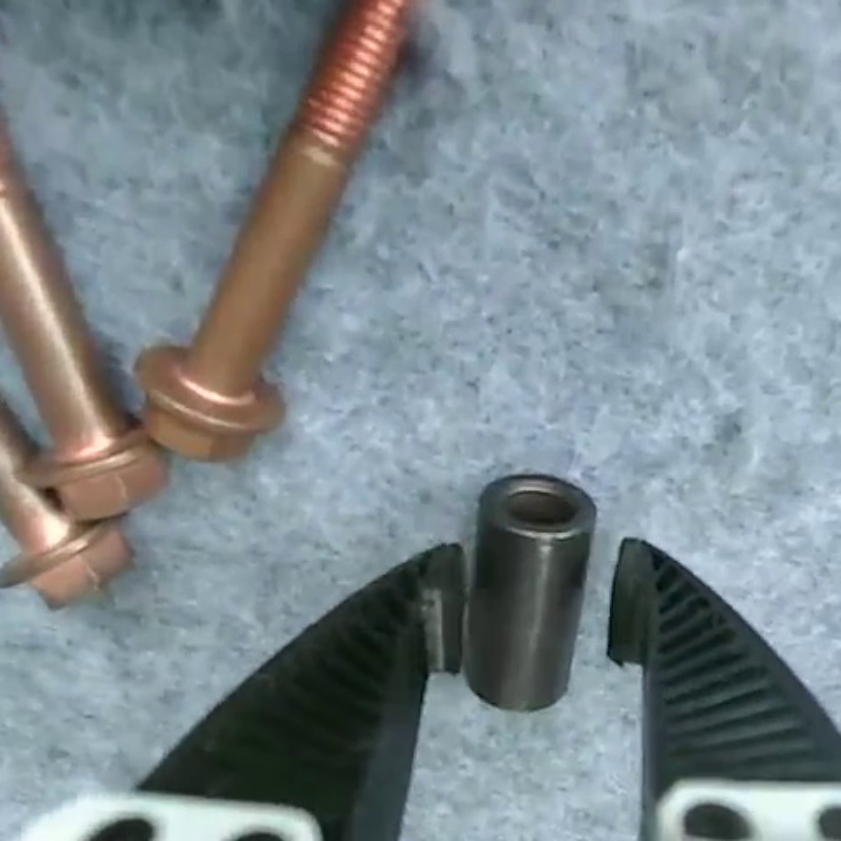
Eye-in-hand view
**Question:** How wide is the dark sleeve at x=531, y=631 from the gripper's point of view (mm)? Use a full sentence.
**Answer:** The dark sleeve at x=531, y=631 is roughly 18 millimeters across.

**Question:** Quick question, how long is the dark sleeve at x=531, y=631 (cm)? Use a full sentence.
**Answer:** In the real world, the longest dimension of the dark sleeve at x=531, y=631 is about 3.4 centimeters.

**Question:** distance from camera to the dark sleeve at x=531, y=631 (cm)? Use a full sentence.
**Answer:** In this image, the depth of the dark sleeve at x=531, y=631 is roughly 11.2 centimeters.

